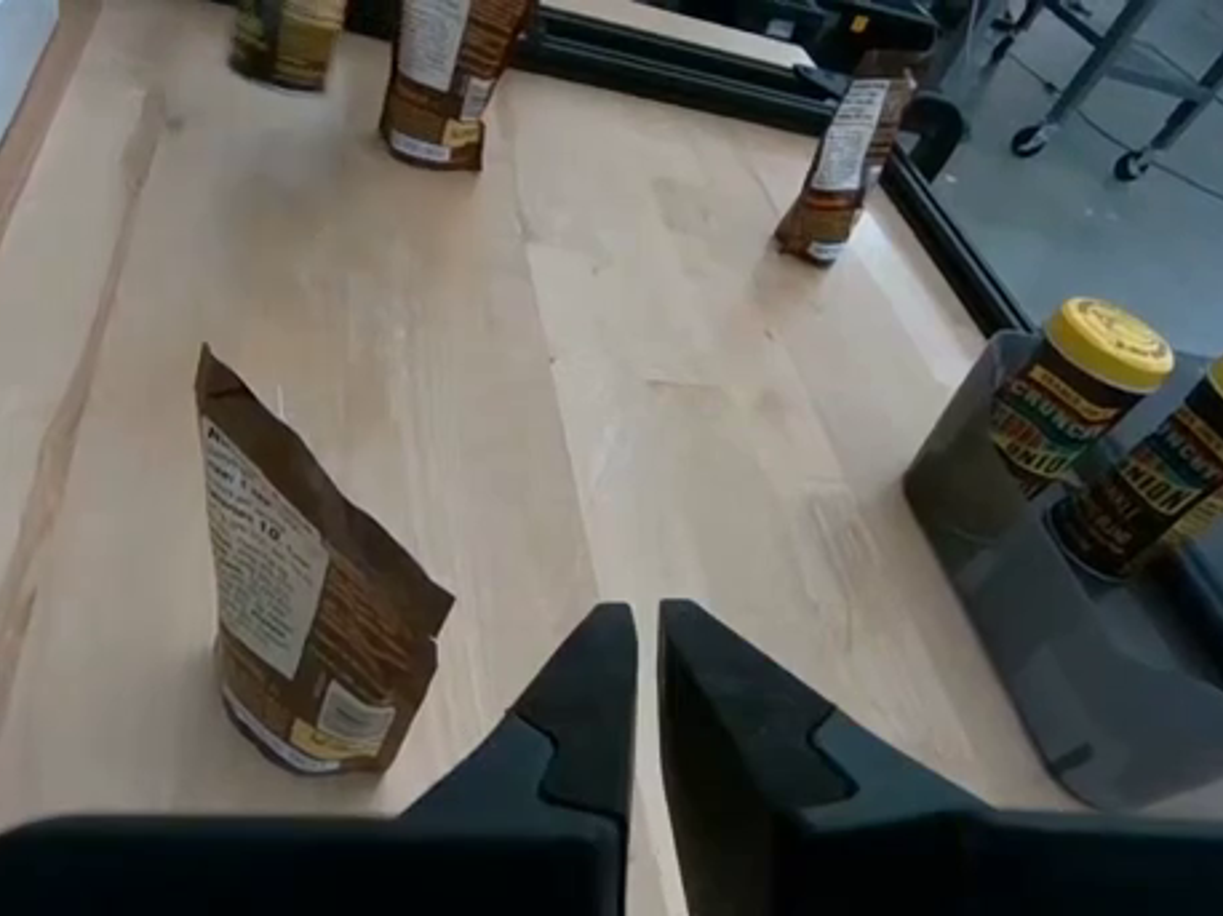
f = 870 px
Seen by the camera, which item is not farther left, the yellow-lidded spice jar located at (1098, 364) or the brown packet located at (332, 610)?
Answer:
the yellow-lidded spice jar
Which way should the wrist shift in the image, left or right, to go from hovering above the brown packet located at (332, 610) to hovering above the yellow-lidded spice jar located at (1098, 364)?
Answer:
right
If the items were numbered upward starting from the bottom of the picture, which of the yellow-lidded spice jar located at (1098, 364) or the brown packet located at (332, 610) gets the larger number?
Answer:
the yellow-lidded spice jar
